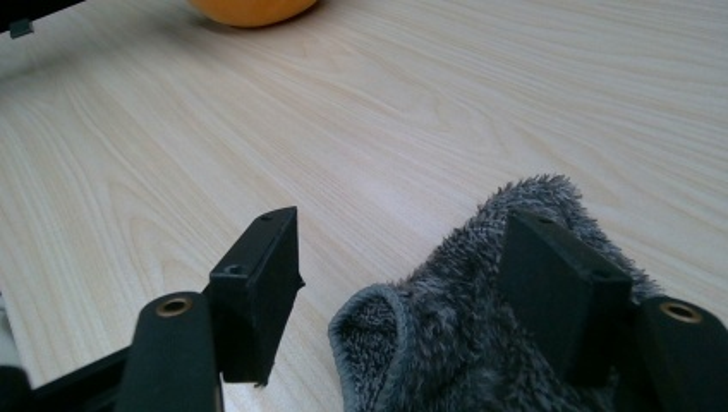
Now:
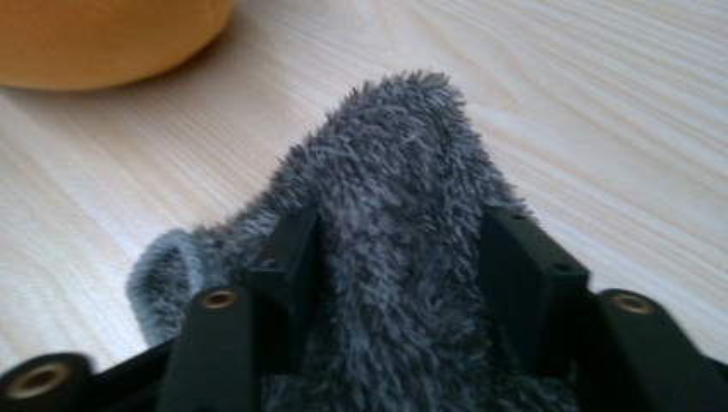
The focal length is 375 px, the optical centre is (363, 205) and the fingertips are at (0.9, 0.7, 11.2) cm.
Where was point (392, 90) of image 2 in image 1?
[528, 188]
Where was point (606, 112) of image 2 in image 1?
[706, 209]
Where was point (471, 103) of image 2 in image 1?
[584, 197]
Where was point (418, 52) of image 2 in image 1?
[529, 160]
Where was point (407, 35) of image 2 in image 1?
[518, 146]
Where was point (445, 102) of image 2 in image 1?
[569, 196]
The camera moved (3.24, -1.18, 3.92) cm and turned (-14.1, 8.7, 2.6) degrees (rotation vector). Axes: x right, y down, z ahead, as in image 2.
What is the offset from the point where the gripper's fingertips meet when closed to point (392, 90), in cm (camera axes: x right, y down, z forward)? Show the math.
Match in image 1: (528, 188)
Lens distortion: small
Corrected for the turn = (528, 188) rotated by (14.1, -8.7, -2.6) degrees = (466, 90)
Parallax in x = 466 - 392 = 74 px
Pixels from centre = 466 - 363 = 103 px
Depth = (focal length * move right - pixels from centre * move ahead) / parallax = (375 * 3.24 - 103 * 3.92) / 74 = (1215 - 403.76) / 74 = 811.24 / 74 = 11.0 cm
Right of the camera = (x - centre x) * depth / focal length = (392 - 363) * 11.0 / 375 = 0.9 cm
Down from the camera = (y - centre y) * depth / focal length = (90 - 205) * 11.0 / 375 = -3.4 cm
Offset = (right, down, depth) - fingertips = (0.9, -3.4, 11.0) - (0.9, 0.7, 11.2) = (0.0, -4.1, -0.2) cm
Would closing now pinch that exact spot? no
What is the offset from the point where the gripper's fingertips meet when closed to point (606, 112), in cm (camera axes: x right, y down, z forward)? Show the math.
Match in image 1: (706, 209)
Lens distortion: small
Corrected for the turn = (706, 209) rotated by (14.1, -8.7, -2.6) degrees = (620, 107)
Parallax in x = 620 - 606 = 14 px
Pixels from centre = 620 - 363 = 257 px
Depth = (focal length * move right - pixels from centre * move ahead) / parallax = (375 * 3.24 - 257 * 3.92) / 14 = (1215 - 1007.44) / 14 = 207.56 / 14 = 14.8 cm
Right of the camera ≈ 9.8 cm
Down from the camera ≈ -3.7 cm
Offset = (right, down, depth) - fingertips = (9.8, -3.7, 14.8) - (0.9, 0.7, 11.2) = (8.9, -4.4, 3.6) cm
Would closing now pinch that exact spot? no
